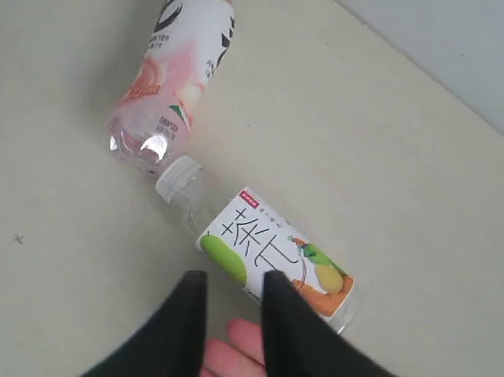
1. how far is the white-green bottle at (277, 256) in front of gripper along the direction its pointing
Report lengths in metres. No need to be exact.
Around 0.17m
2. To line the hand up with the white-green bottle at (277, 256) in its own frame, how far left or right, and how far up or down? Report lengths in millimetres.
Right 35mm, then down 84mm
